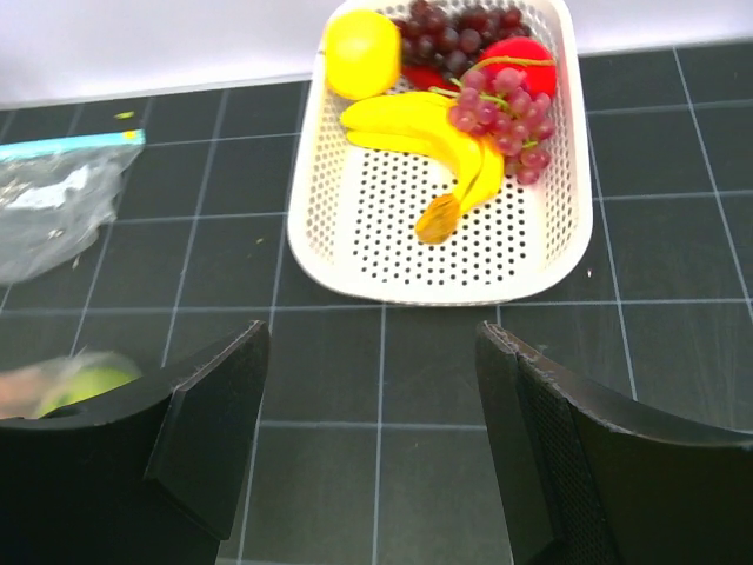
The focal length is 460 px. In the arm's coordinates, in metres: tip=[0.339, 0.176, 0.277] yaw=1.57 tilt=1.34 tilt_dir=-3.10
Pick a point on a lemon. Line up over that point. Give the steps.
Lemon: at (361, 40)
Going straight down, the gripper lands at: (427, 443)
Error right in the image ≈ -0.037 m
Error up in the image ≈ 0.327 m
Image right, in the arm's axes = (cos(yaw), sin(yaw)) = (cos(1.57), sin(1.57)) = (0.001, 1.000)
Image up, in the arm's axes = (-sin(yaw), cos(yaw)) = (-1.000, 0.001)
Move = error right × image right + error up × image up = -0.037 × (0.001, 1.000) + 0.327 × (-1.000, 0.001) = (-0.327, -0.037) m
Target = tip + move = (0.339, 0.176) + (-0.327, -0.037) = (0.012, 0.139) m
Length of the move = √((-0.327)² + (-0.037)²) = 0.329 m
Lined up already (within 0.02 m)? 0.329 ≥ 0.02, so no
